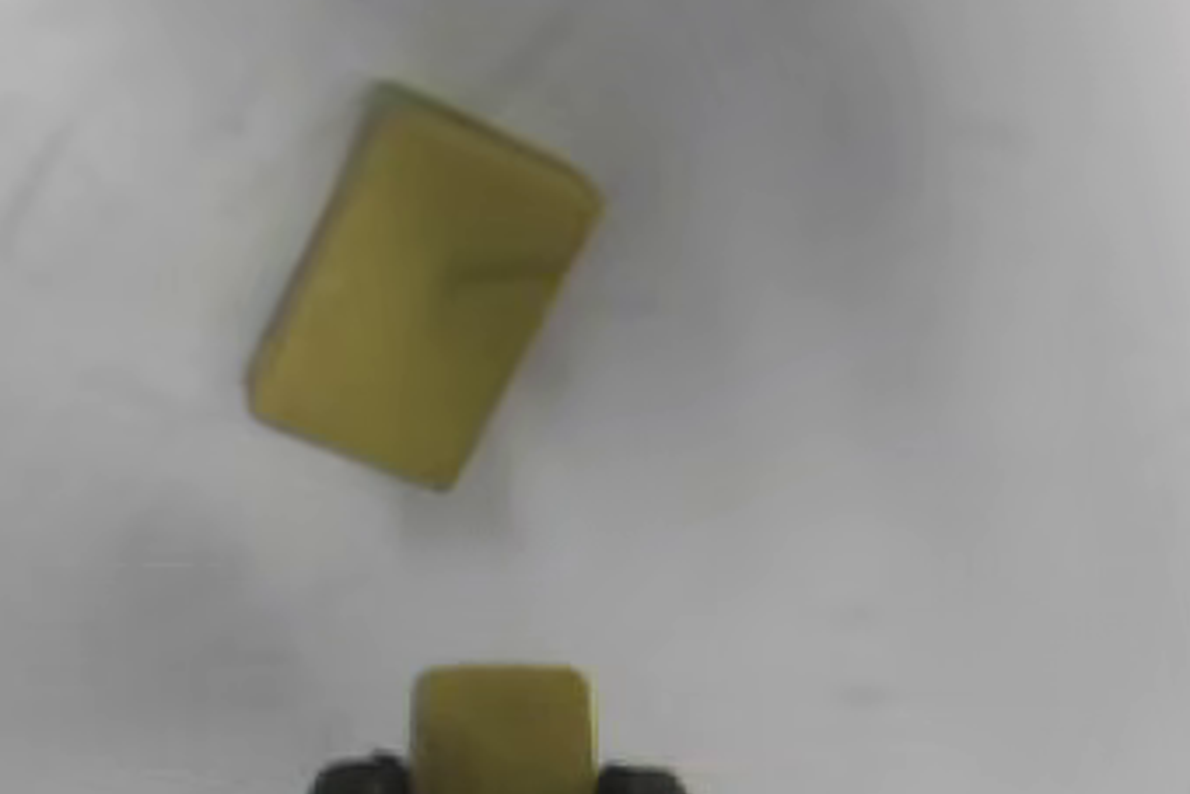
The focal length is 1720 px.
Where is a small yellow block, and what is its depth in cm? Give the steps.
Pixel: (425, 288)
Edges: (349, 453), (498, 133)
Span in pixels = sqrt((498 - 349)^2 + (453 - 133)^2) = 353 px
Actual span: about 3.1 cm
Distance = focal length * actual span / span in pixels = 1720 * 3.1 / 353 = 15.1 cm
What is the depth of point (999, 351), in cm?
17.6
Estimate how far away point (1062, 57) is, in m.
0.164
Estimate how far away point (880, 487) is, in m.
0.181
